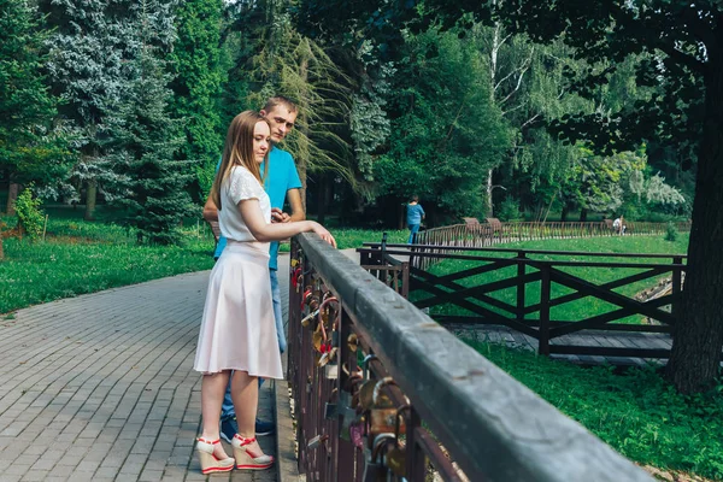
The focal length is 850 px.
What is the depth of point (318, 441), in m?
3.230
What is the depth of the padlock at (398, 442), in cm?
153.9
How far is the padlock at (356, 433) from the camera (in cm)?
209.8
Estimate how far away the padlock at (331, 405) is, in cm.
285.5
